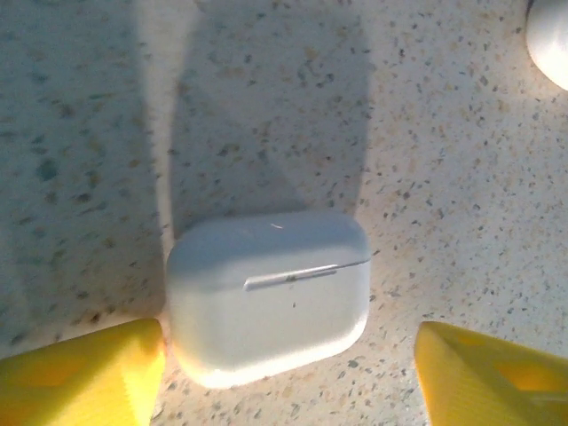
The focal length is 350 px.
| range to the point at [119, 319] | 0.093 m. |
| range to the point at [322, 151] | 0.111 m. |
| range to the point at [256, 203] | 0.104 m. |
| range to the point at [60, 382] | 0.063 m. |
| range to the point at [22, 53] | 0.075 m. |
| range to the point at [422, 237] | 0.137 m. |
